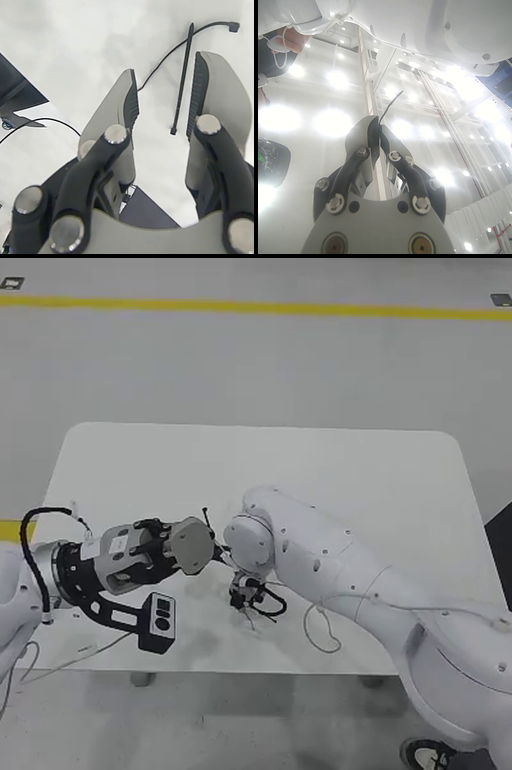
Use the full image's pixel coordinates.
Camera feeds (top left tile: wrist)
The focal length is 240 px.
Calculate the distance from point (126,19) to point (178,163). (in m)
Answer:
0.149
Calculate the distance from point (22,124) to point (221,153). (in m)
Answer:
1.073
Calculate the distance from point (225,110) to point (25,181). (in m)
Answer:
3.216
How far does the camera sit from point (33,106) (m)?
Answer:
0.899
